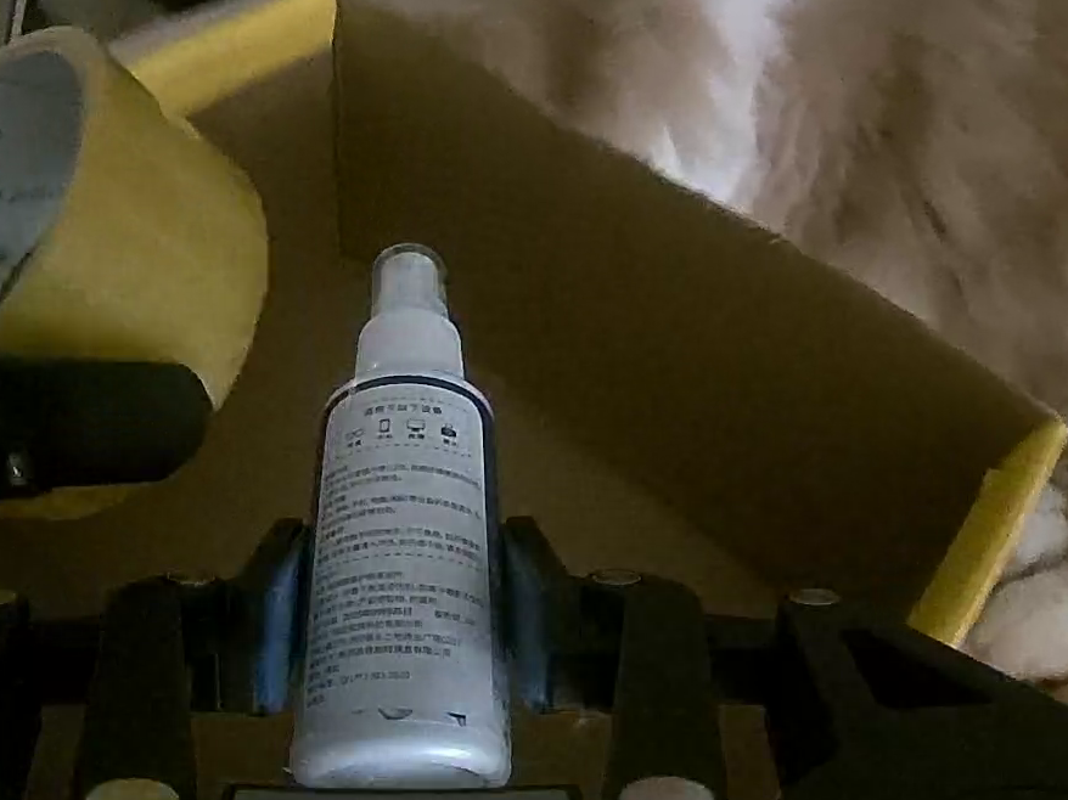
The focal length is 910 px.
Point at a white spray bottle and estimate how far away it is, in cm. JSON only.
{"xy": [402, 702], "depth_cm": 9.6}
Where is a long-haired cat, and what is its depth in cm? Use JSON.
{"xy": [847, 65], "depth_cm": 30.4}
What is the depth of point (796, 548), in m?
0.232
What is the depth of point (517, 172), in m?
0.249
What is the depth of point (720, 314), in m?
0.215
